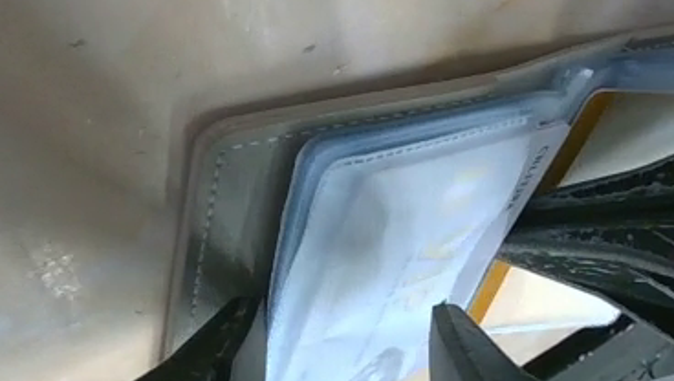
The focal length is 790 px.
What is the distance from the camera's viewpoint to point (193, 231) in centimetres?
13.4

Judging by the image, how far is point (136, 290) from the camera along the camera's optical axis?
0.455 ft

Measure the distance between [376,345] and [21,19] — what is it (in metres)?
0.115

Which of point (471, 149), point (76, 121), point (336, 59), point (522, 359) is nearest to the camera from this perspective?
point (76, 121)

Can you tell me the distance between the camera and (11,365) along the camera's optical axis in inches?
5.27

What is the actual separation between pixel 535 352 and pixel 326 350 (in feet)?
0.533

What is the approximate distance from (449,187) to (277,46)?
5.0 cm

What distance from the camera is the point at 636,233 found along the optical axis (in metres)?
0.152

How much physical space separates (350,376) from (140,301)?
0.211 feet

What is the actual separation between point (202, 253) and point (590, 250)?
3.07 inches

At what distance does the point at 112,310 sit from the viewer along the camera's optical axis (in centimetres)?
13.9

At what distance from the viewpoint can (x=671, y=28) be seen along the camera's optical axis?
0.180 m

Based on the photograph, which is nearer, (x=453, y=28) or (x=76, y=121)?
(x=76, y=121)

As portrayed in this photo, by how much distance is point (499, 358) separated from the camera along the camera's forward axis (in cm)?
11.1

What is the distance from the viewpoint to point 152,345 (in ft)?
0.506

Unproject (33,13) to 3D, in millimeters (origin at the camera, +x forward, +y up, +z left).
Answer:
(92, 20, 35)

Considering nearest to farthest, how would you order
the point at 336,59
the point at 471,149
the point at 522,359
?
the point at 336,59
the point at 471,149
the point at 522,359

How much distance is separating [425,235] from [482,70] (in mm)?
34

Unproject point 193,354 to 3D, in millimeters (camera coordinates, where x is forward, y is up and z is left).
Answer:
(111, -23, 20)

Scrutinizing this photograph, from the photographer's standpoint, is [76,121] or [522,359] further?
[522,359]

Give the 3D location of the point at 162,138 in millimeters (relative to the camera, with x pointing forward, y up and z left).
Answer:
(116, 8, 26)

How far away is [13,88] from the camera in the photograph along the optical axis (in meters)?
0.097

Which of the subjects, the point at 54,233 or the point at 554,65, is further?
the point at 554,65
